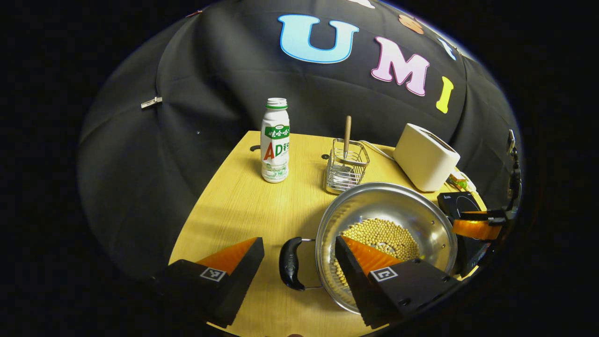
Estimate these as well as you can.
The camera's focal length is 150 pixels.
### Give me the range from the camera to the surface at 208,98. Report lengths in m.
0.431

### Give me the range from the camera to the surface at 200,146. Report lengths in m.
0.541

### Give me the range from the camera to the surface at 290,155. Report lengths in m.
0.437

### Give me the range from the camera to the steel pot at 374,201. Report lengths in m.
0.264

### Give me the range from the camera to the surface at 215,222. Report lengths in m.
0.226

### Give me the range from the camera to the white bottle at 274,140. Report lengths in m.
0.264

